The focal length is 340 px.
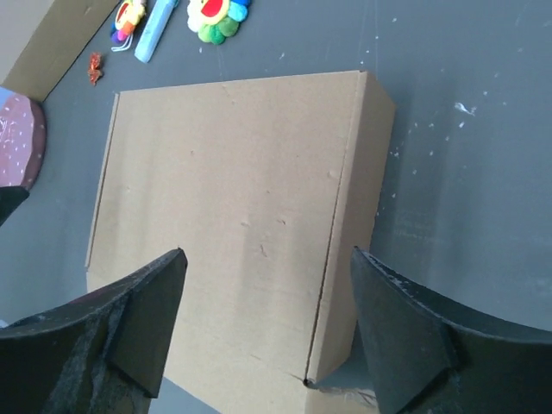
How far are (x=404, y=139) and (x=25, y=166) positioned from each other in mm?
588

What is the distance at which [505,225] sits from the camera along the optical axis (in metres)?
0.196

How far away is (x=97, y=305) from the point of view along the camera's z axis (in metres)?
0.084

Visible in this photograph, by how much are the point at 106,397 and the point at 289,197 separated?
149 mm

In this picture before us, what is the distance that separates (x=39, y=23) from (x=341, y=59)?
1.495ft

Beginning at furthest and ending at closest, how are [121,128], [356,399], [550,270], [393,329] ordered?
[121,128]
[356,399]
[550,270]
[393,329]

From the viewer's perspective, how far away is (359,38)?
26.1cm

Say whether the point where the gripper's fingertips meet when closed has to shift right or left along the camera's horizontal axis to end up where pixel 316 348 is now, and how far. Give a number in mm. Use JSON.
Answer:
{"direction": "right", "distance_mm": 27}

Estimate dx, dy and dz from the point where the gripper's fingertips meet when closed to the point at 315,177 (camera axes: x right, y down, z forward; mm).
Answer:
(27, -39, 52)

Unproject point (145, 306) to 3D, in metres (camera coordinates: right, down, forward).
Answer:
(-0.039, 0.029, 0.101)

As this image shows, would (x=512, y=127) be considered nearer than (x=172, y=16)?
Yes

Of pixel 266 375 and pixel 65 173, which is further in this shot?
pixel 65 173

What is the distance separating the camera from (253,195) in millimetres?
225

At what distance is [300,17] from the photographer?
11.60 inches

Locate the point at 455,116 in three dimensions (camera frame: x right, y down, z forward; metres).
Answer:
(0.117, -0.060, 0.217)

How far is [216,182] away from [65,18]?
42.0 cm

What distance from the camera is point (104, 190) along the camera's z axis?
33.0cm

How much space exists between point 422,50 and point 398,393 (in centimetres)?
22.5

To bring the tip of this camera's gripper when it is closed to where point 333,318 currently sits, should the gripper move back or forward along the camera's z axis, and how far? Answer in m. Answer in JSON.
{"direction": "forward", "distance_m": 0.049}

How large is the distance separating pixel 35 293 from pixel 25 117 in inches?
11.49

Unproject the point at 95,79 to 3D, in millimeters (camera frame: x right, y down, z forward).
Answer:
(-259, -187, 480)

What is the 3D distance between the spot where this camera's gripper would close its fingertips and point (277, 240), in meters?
0.062

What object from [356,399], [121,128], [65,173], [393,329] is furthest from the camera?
[65,173]

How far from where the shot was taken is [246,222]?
0.226m

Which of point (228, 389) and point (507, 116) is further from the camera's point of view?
point (228, 389)

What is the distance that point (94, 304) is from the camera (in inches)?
3.32

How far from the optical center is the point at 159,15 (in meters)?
0.390
